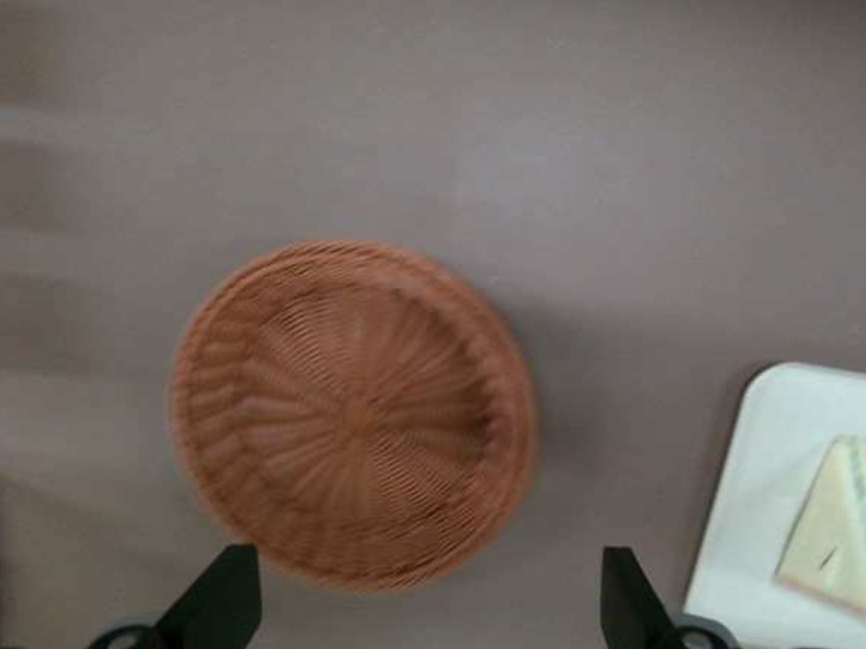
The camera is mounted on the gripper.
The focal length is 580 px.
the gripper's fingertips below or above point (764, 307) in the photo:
below
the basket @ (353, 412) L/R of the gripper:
left
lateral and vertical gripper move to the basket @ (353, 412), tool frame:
0.093 m left / 0.041 m down
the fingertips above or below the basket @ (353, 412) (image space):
below
